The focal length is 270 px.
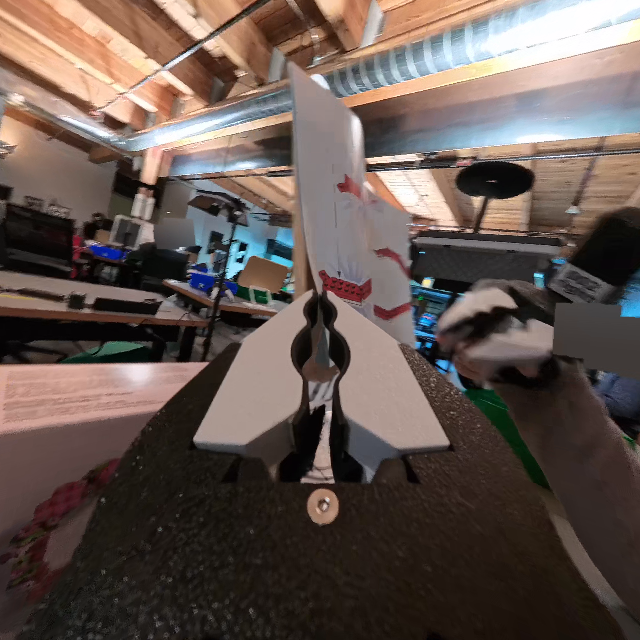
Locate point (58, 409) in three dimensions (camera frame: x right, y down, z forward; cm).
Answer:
(-11.1, 3.8, 11.3)

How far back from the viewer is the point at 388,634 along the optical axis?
0.037 metres

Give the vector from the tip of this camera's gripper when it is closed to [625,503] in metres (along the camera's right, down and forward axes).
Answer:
(0.261, 0.172, 0.078)

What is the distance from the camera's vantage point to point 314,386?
0.248 m

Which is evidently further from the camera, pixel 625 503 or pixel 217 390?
pixel 625 503

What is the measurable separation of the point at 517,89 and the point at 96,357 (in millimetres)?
3322

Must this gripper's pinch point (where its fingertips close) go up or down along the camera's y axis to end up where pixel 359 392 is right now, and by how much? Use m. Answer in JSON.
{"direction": "down", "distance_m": 0.036}

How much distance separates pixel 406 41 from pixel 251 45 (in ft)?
6.351

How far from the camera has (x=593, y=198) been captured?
4075mm

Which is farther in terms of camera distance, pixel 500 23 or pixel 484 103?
pixel 484 103

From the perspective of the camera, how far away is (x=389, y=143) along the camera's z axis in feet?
8.011

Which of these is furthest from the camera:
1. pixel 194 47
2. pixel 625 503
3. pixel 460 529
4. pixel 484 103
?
pixel 194 47

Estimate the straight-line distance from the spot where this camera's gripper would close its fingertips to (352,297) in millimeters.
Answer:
28

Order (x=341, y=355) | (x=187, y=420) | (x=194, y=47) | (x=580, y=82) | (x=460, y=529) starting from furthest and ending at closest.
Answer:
(x=194, y=47)
(x=580, y=82)
(x=341, y=355)
(x=187, y=420)
(x=460, y=529)

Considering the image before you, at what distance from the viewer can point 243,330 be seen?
4482mm

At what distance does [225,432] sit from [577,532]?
1.212 feet

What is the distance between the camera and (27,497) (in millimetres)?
105

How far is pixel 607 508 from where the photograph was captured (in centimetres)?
23.5

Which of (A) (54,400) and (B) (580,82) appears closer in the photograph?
(A) (54,400)

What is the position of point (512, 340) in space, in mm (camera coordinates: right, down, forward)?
(132, 14, 184)

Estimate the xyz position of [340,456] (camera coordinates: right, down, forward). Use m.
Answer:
(0.024, 0.163, 0.321)

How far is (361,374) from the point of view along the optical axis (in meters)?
0.083

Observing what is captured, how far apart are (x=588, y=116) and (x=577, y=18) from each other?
1.907 feet

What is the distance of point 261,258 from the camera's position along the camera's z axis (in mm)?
1787

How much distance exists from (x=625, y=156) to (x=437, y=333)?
4.953 m

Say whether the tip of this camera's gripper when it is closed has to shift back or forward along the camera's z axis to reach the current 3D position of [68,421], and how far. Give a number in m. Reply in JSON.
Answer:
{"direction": "back", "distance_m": 0.043}

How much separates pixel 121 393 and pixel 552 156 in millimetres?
4162
